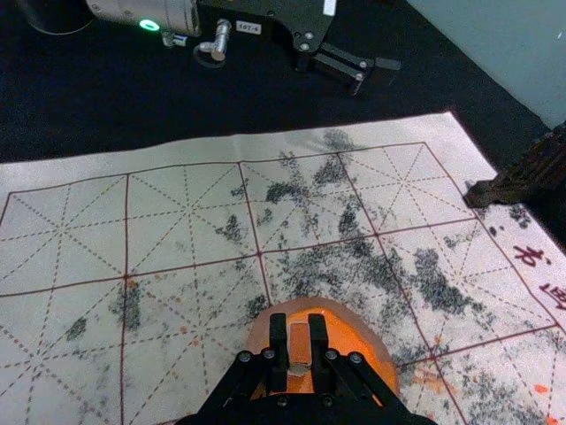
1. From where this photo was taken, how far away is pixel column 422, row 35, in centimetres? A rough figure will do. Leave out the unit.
51
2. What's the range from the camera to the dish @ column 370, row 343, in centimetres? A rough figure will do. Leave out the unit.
22
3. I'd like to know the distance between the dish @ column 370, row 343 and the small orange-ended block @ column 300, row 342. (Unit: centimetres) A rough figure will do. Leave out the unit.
9
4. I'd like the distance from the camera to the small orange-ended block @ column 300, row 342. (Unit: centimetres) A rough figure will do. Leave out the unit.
15
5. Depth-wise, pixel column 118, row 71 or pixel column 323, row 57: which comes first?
pixel column 323, row 57
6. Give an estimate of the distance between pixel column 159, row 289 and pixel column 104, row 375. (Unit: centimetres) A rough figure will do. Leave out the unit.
6
